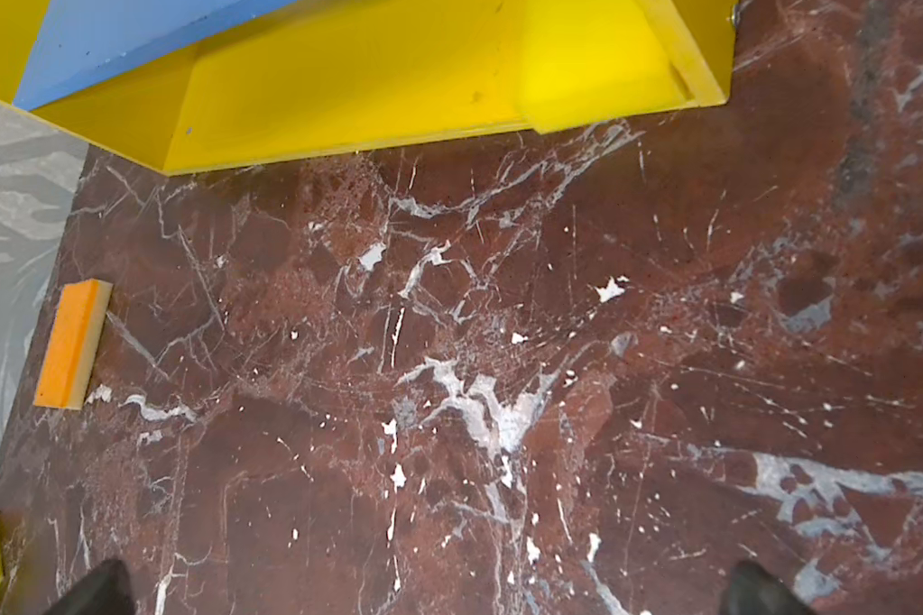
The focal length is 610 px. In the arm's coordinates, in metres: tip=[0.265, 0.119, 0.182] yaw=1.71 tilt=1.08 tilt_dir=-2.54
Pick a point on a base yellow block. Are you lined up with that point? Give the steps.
Base yellow block: pixel (596, 79)
Going straight down, the gripper lands at: (728, 560)
Offset right in the image ≈ -0.006 m
Offset up in the image ≈ 0.176 m
Image right, in the arm's axes = (cos(yaw), sin(yaw)) = (cos(1.71), sin(1.71)) = (-0.139, 0.990)
Image up, in the arm's axes = (-sin(yaw), cos(yaw)) = (-0.990, -0.139)
Move = offset right × image right + offset up × image up = -0.006 × (-0.139, 0.990) + 0.176 × (-0.990, -0.139) = (-0.173, -0.030) m
New position = tip + move = (0.265, 0.119) + (-0.173, -0.030) = (0.092, 0.089) m
Distance to move = √((-0.173)² + (-0.030)²) = 0.176 m
Lined up (within 0.02 m)? 0.176 ≥ 0.02, so no
